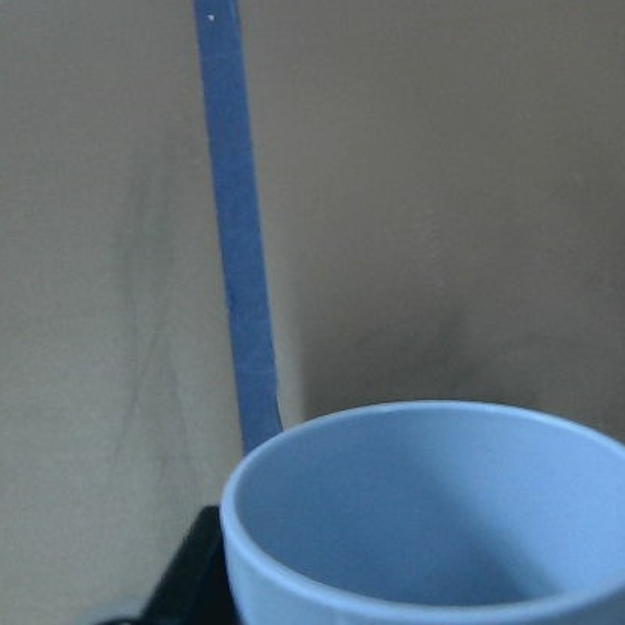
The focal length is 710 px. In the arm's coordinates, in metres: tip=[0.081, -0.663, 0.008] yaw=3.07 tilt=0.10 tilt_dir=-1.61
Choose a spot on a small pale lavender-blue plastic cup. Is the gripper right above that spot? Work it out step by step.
Small pale lavender-blue plastic cup: pixel (403, 511)
Going straight down, the gripper lands at: (454, 516)
Offset right in the picture ≈ -0.011 m
Offset up in the picture ≈ 0.005 m
Picture right, in the arm's axes = (cos(yaw), sin(yaw)) = (cos(3.07), sin(3.07)) = (-0.997, 0.072)
Picture up, in the arm's axes = (-sin(yaw), cos(yaw)) = (-0.072, -0.997)
Move = offset right × picture right + offset up × picture up = -0.011 × (-0.997, 0.072) + 0.005 × (-0.072, -0.997) = (0.011, -0.006) m
Target = tip + move = (0.081, -0.663) + (0.011, -0.006) = (0.092, -0.669) m
Distance to move = √(0.011² + (-0.006)²) = 0.013 m
Lined up (within 0.02 m)? 0.013 < 0.02, so yes
